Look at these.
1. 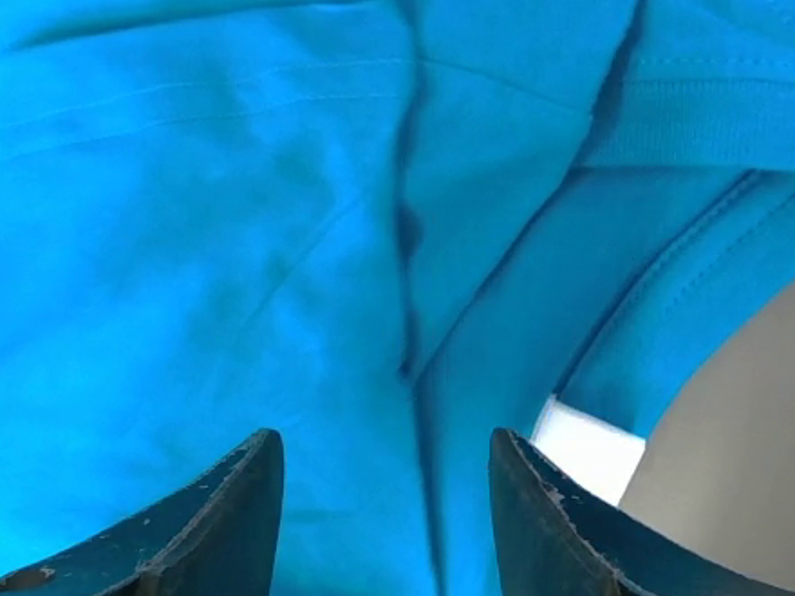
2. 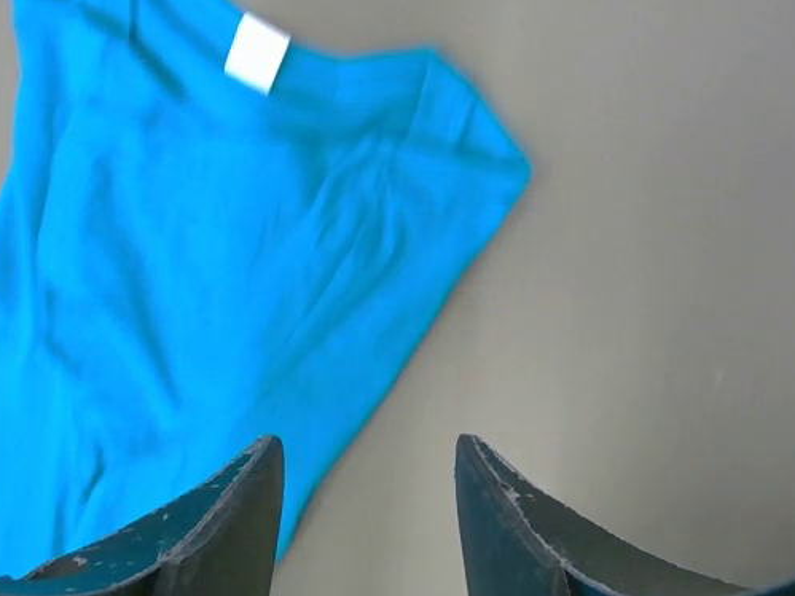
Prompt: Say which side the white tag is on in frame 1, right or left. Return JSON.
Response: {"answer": "right"}

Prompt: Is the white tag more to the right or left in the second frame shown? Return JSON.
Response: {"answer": "left"}

